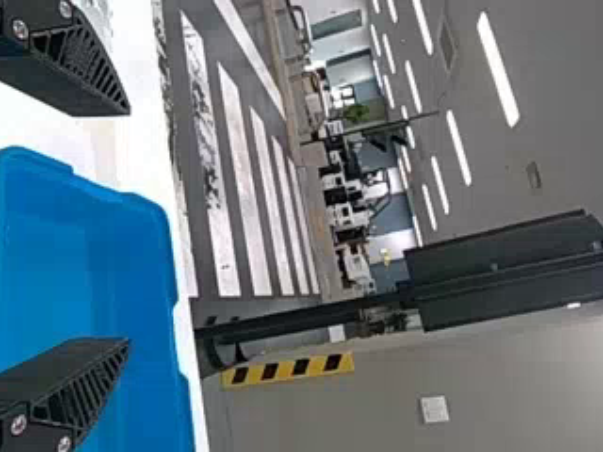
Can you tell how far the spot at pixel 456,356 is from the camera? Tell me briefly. Somewhere near 7.3 feet.
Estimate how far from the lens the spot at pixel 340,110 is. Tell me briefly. About 28.5 feet from the camera.
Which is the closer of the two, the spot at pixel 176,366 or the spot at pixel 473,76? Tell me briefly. The spot at pixel 176,366 is closest.
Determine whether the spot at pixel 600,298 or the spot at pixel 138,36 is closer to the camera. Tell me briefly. The spot at pixel 138,36 is nearer.
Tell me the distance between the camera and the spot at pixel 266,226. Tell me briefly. The camera is 14.1 feet from the spot at pixel 266,226.
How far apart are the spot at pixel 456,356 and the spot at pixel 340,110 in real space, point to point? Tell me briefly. It comes to 23.6 feet.
